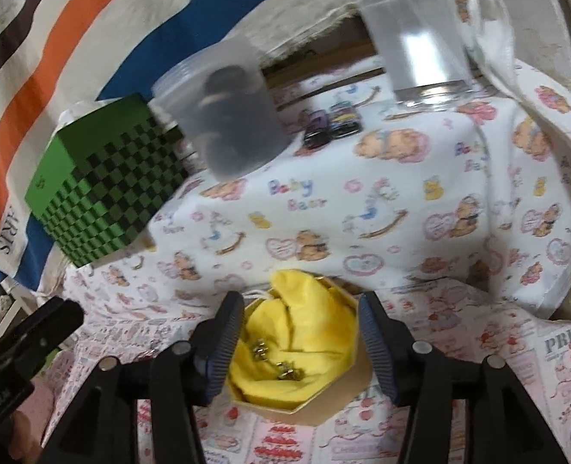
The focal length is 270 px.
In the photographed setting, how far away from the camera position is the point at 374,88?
218 millimetres

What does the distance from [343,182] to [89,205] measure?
0.226 m

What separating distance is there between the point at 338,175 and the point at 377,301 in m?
0.092

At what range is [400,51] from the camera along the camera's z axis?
0.156m

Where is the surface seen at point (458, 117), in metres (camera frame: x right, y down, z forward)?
(0.109, -0.074, 0.130)

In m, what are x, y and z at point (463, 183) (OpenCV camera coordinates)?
(0.127, -0.035, 0.155)

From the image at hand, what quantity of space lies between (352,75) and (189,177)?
21.9 cm

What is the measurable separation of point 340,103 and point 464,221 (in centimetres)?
15.5

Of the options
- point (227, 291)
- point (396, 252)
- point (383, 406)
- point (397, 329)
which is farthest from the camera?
point (227, 291)

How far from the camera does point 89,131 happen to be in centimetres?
18.7

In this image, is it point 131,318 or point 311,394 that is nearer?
point 311,394

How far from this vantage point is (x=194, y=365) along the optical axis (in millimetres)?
75

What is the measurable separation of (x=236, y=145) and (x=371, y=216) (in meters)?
0.115

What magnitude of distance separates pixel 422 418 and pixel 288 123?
266 millimetres

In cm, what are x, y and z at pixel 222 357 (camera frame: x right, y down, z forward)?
(-2.3, 4.4, 8.4)

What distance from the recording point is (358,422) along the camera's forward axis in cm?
14.0

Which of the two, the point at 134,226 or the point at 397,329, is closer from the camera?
the point at 397,329

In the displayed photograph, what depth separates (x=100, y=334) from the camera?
1.314ft

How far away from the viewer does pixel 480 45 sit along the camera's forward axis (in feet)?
0.366

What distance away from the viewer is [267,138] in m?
0.201

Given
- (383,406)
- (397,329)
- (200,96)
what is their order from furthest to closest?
(200,96) > (383,406) > (397,329)

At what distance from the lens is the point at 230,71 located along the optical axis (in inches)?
6.46

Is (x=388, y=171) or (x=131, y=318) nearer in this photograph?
(x=388, y=171)
